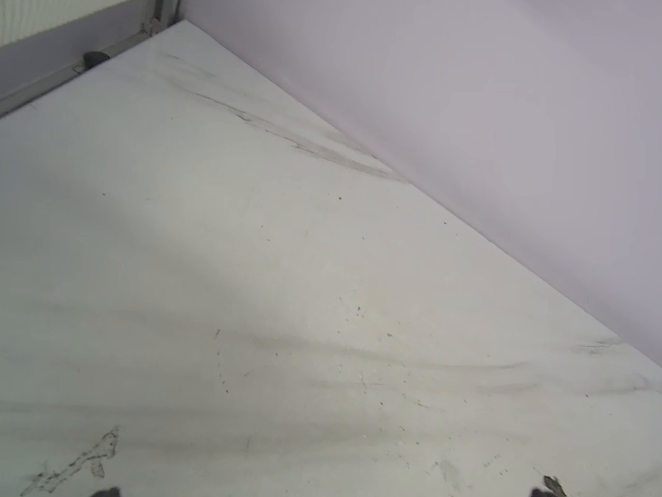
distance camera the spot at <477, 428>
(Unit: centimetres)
34.4 cm
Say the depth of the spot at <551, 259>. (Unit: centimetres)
55.4 cm
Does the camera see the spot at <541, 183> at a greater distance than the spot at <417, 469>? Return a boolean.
true
